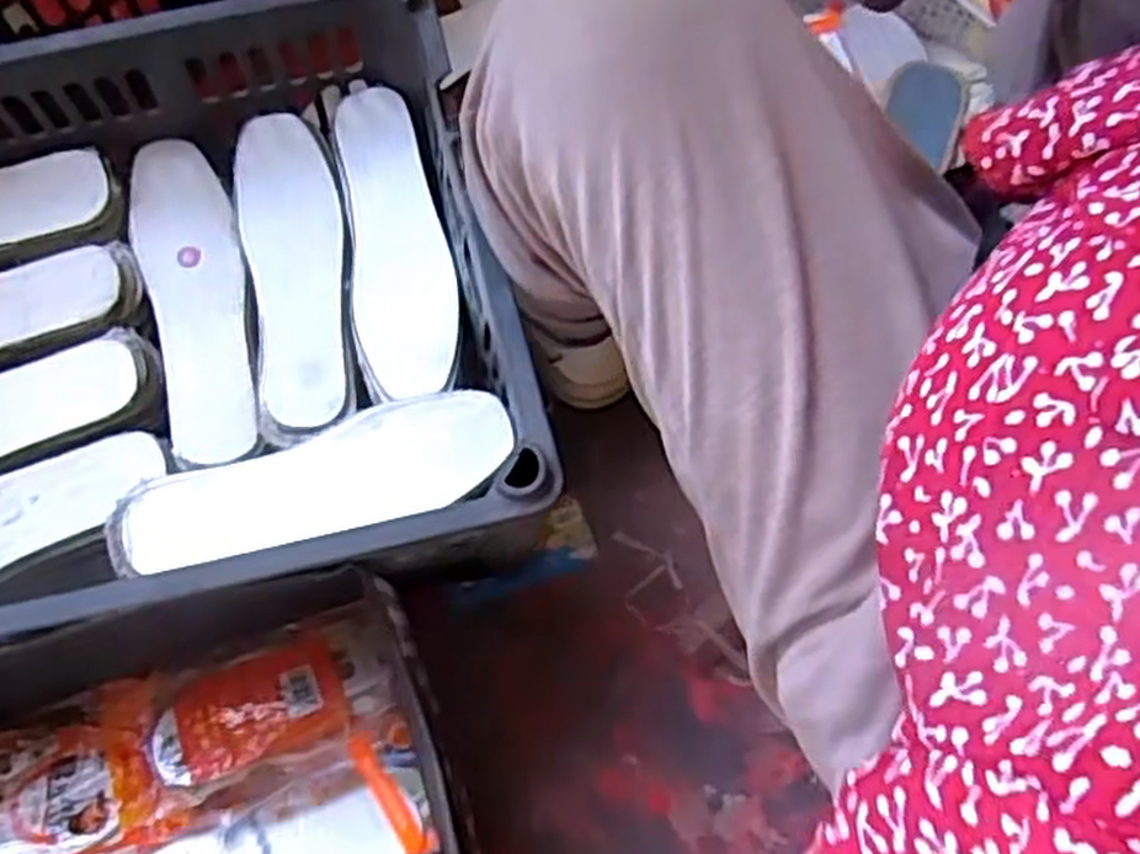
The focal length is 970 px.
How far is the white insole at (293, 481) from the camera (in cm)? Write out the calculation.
Edge pixels: (106, 533), (515, 437)
True size ≈ 23.7 cm
Apparent size = √((515 - 106)² + (533 - 437)²) = 420 px
Depth = focal length × true size / apparent size = 970 × 23.7 / 420 = 54.7 cm
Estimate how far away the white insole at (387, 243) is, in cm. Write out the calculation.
Edge pixels: (379, 85), (413, 402)
True size ≈ 21.1 cm
Apparent size = √((413 - 379)² + (402 - 85)²) = 319 px
Depth = focal length × true size / apparent size = 970 × 21.1 / 319 = 64.2 cm
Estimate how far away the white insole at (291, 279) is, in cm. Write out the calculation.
Edge pixels: (277, 112), (315, 434)
True size ≈ 21.5 cm
Apparent size = √((315 - 277)² + (434 - 112)²) = 324 px
Depth = focal length × true size / apparent size = 970 × 21.5 / 324 = 64.4 cm
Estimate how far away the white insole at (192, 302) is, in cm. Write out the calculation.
Edge pixels: (163, 141), (230, 462)
True size ≈ 22.2 cm
Apparent size = √((230 - 163)² + (462 - 141)²) = 328 px
Depth = focal length × true size / apparent size = 970 × 22.2 / 328 = 65.7 cm
